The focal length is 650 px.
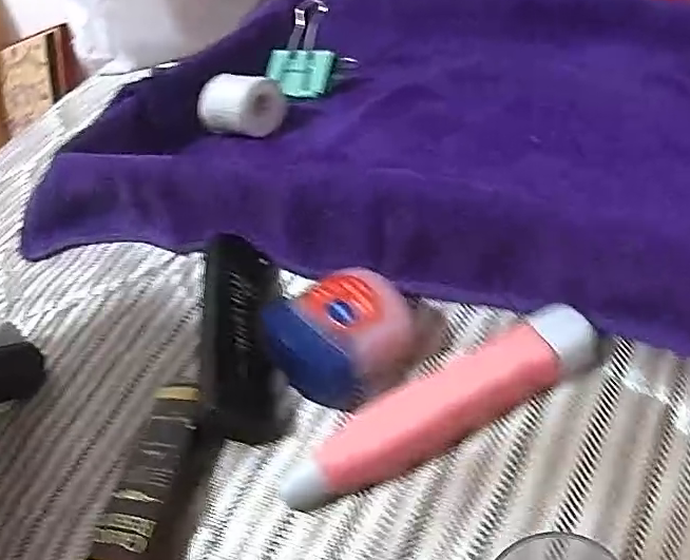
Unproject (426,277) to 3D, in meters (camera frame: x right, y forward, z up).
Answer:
(0.024, 0.189, 0.001)

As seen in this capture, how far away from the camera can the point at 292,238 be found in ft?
0.687

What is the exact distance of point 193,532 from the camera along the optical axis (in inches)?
6.05

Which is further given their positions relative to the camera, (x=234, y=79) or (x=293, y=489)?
(x=234, y=79)

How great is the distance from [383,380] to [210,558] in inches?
2.58

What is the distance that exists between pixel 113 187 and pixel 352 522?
0.586 ft

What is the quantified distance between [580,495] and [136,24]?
457 mm

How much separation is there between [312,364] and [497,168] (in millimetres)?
114

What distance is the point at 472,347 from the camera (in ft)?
0.571

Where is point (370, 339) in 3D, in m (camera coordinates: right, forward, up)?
(0.007, 0.167, -0.015)

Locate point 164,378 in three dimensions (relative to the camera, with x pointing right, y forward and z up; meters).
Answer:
(-0.059, 0.202, -0.028)

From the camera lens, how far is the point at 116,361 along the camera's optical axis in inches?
8.49

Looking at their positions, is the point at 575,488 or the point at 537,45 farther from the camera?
the point at 537,45

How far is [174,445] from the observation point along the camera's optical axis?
0.165 meters

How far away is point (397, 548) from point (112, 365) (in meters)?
0.126

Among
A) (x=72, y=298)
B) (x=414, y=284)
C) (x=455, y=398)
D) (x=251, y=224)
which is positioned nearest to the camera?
(x=455, y=398)

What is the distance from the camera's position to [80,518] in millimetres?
168

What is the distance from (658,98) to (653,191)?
7.9 cm

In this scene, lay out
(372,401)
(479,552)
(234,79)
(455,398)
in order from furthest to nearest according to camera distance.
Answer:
(234,79) → (372,401) → (455,398) → (479,552)

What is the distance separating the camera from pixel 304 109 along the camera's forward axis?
31.7 cm

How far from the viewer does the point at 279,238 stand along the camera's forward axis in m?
0.213

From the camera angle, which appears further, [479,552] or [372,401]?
[372,401]

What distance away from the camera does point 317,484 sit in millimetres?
147
